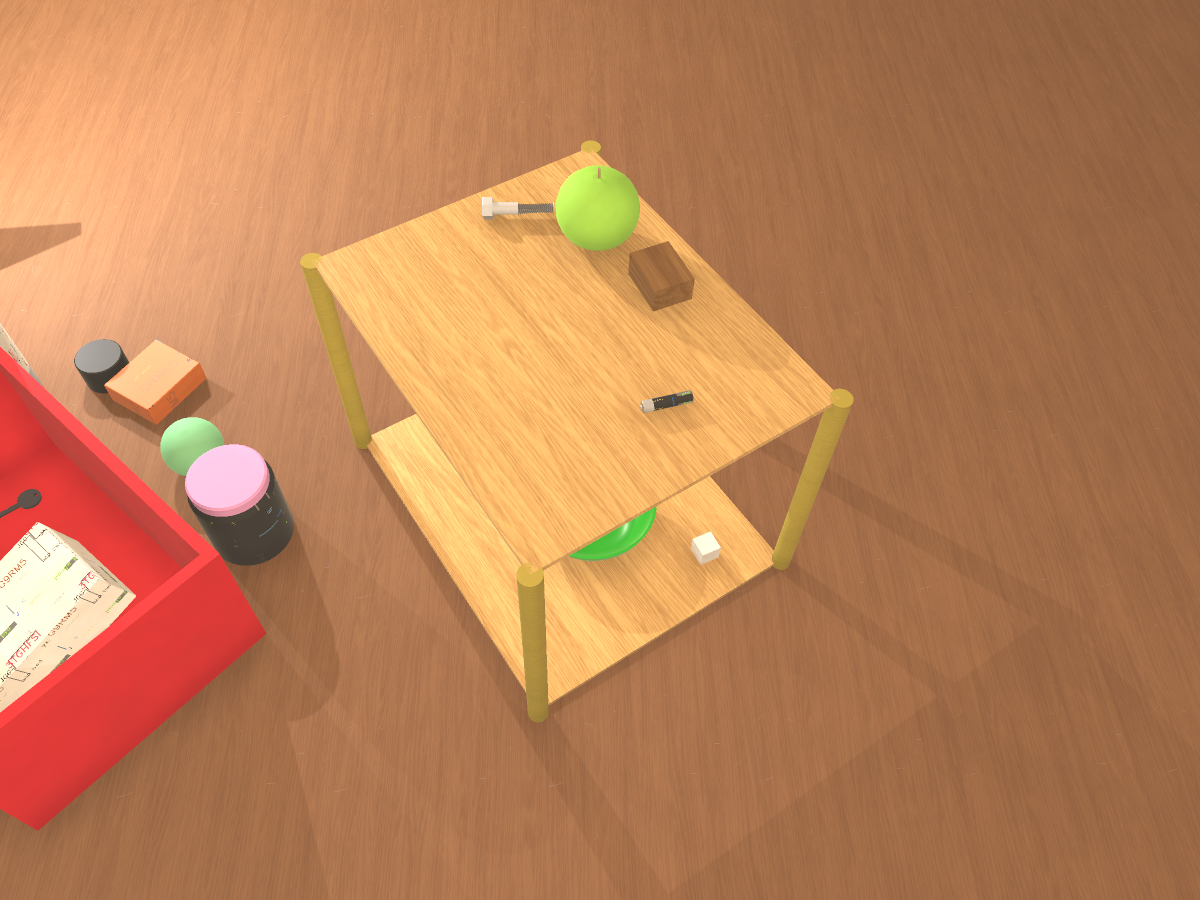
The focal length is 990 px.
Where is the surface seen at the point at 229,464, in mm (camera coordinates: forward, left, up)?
(1004, 375, -15)

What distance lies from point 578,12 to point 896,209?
66.0 cm

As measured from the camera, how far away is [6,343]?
1.108 m

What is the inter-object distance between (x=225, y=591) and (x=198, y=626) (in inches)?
1.59

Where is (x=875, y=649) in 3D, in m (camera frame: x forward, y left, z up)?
(1.034, -0.287, -0.208)

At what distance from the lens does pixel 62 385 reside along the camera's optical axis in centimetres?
119.8

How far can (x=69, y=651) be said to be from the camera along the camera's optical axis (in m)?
0.953

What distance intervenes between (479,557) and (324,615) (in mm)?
171

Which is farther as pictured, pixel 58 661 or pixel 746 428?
pixel 58 661

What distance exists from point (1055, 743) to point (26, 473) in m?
1.138

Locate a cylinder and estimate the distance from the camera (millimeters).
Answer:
(100, 363), 1169 millimeters

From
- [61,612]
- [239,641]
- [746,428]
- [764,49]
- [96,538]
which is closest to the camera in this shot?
[746,428]

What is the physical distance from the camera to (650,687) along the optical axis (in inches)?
39.50

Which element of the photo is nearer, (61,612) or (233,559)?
(61,612)

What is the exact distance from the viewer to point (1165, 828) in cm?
93.9

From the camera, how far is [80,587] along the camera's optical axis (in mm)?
931

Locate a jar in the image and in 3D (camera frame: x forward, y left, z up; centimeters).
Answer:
[239, 504], at (97.9, 35.5, -5.4)

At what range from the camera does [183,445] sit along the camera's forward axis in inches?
42.50

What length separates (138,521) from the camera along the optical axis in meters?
1.060
